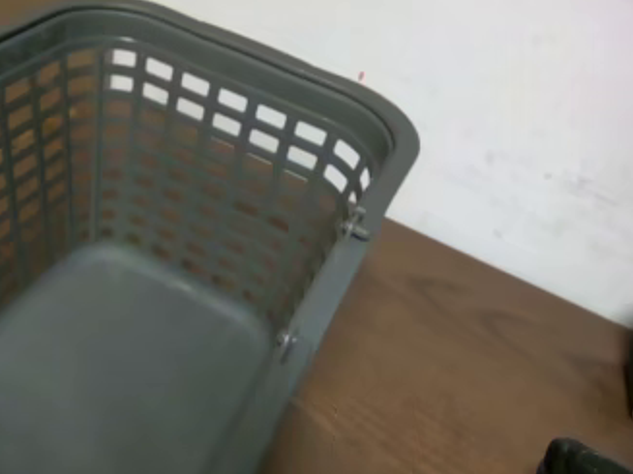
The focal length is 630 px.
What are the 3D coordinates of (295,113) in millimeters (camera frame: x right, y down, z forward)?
(-18, -96, 491)

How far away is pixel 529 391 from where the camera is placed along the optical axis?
2.260 feet

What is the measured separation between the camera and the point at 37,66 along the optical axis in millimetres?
448

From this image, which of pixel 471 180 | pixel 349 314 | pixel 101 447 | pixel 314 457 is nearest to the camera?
pixel 101 447

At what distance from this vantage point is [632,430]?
68.8cm

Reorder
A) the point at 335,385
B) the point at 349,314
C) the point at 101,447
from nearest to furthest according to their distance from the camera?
the point at 101,447, the point at 335,385, the point at 349,314

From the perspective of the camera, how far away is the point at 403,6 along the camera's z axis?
0.699m

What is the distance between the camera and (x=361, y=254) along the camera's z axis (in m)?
0.350

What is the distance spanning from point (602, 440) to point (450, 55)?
0.428 m

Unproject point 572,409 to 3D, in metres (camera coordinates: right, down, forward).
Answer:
(0.261, 0.179, 0.687)

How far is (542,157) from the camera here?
0.736 meters

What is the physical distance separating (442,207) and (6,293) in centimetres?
52.3

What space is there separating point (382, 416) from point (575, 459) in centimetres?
53.9

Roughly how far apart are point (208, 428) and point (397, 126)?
0.283m

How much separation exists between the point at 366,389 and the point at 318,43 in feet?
1.309

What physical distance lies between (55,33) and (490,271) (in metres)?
0.588

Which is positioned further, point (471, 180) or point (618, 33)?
point (471, 180)

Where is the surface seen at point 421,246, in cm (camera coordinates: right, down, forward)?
(12.9, 1.3, 82.5)

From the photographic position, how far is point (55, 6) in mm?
458

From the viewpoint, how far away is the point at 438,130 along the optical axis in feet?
2.486

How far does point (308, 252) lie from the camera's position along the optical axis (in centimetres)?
53.5

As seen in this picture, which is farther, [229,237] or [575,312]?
[575,312]

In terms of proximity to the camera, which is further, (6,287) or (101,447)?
(6,287)
